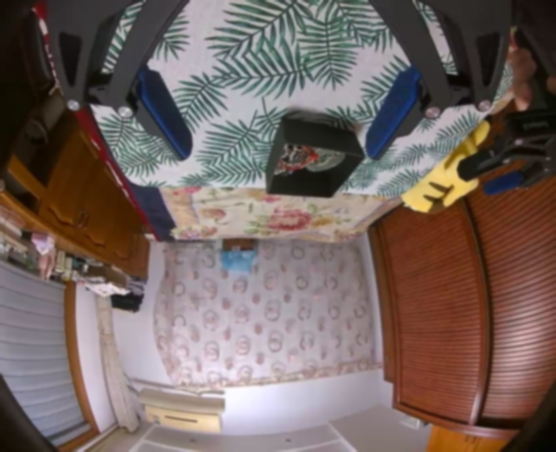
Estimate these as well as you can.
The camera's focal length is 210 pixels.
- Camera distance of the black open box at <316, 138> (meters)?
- I'd estimate 0.28 m.
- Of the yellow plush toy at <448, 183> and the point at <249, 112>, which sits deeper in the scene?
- That's the yellow plush toy at <448, 183>.
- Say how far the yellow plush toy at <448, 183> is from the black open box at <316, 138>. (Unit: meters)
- roughly 0.65 m
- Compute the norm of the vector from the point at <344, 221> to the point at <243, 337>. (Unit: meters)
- Estimated: 1.47 m.
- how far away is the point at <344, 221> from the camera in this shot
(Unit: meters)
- The depth is 1.33 m.
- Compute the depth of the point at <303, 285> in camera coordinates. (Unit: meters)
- Looks like 2.14 m.
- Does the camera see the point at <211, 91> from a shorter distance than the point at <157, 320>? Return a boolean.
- True
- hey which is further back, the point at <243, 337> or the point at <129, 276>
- That's the point at <243, 337>.
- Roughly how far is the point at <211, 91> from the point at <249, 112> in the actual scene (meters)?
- About 0.06 m, straight-line.
